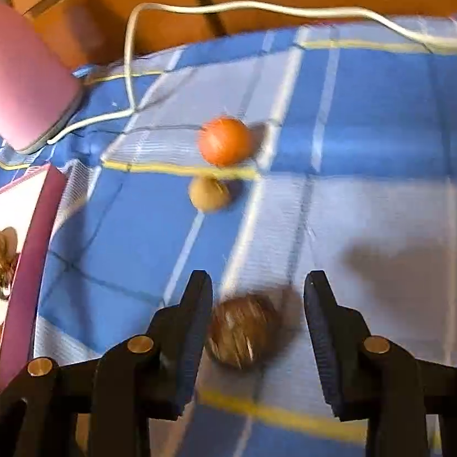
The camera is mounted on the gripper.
Which vertical rule-of-thirds line is the pink kettle farther from: left or right?
Right.
If the pink kettle drifted to the right in the image, would it gain clearance from the small orange fruit at pixel column 226, row 141?
No.
If detections are sorted by top-left-origin y in ascending order, which comes first, the small tan round fruit at pixel column 208, row 193 or the pink kettle?
The pink kettle.
If the pink kettle were picked up and set down right beside the small tan round fruit at pixel column 208, row 193, would it have moved mostly away from the camera or toward the camera?
Toward the camera.
Does the pink kettle fall short of being as far from the camera as the small orange fruit at pixel column 226, row 141?
No.
